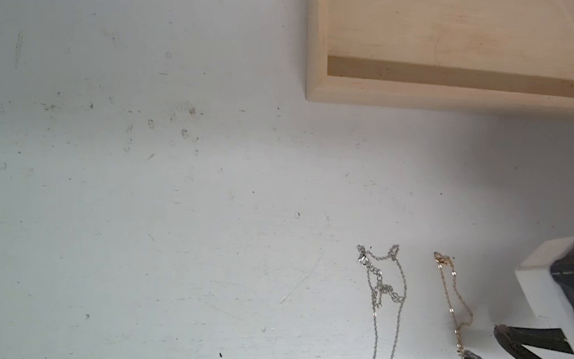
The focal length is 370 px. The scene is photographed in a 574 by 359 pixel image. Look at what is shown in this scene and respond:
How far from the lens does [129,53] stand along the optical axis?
25.8cm

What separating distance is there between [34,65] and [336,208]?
8.33 inches

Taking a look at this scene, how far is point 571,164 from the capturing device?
29.7cm

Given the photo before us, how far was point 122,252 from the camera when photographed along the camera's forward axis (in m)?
0.250

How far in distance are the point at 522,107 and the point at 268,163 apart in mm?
191

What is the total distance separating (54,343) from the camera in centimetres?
24.2

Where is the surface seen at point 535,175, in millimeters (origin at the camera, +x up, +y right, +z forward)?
(3, 205, 292)

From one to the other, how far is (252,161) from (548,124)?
246mm

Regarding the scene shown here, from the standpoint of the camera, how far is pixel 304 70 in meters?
0.273

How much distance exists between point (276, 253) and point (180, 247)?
0.207 feet

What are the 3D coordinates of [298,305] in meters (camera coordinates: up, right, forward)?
(-0.083, 0.009, 0.261)

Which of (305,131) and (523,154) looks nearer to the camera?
(305,131)

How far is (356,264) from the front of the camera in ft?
0.881

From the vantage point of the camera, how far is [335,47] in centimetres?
27.3

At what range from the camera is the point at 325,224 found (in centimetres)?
26.7

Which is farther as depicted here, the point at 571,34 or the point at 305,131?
the point at 571,34

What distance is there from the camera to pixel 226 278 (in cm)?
25.7

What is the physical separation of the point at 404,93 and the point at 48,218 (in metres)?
0.237

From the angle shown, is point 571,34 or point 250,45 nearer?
point 250,45

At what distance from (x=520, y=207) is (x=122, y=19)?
321mm

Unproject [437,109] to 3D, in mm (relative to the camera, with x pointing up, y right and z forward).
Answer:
(49, 115, 277)
